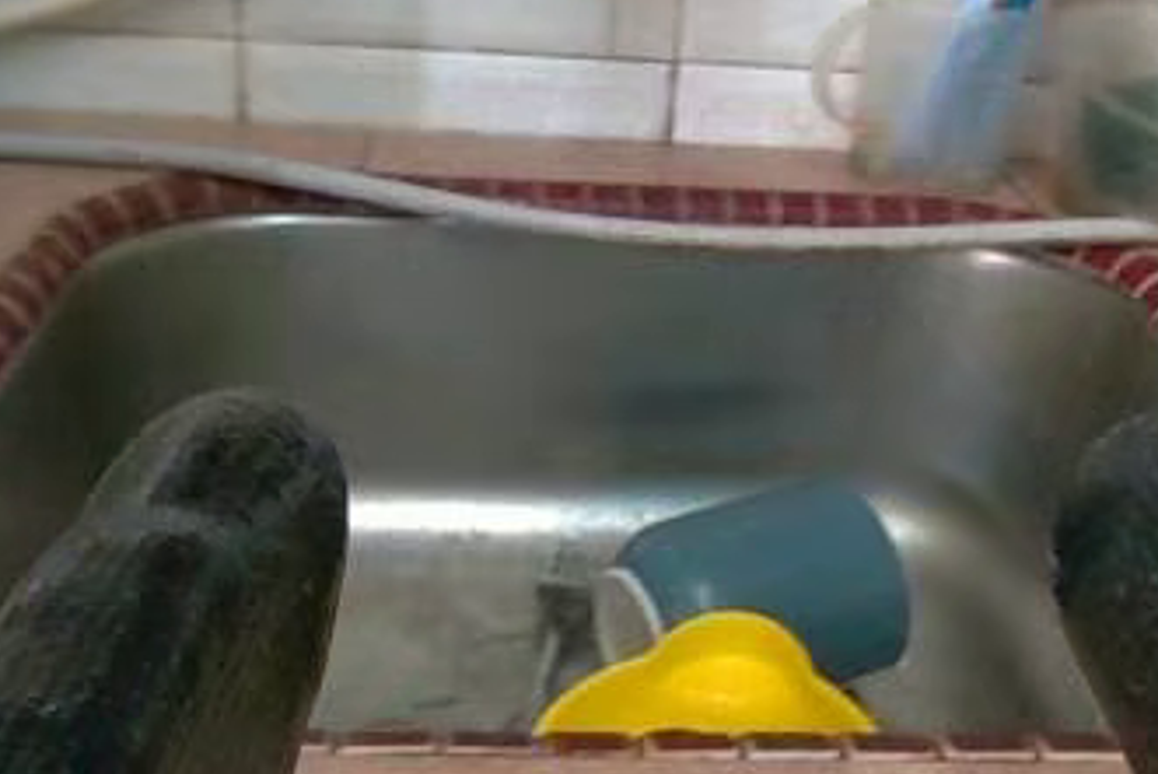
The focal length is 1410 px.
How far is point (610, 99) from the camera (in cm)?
61.7
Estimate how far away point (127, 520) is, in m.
0.080
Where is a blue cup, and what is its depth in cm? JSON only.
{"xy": [764, 576], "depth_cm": 48.0}
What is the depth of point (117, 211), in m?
0.511
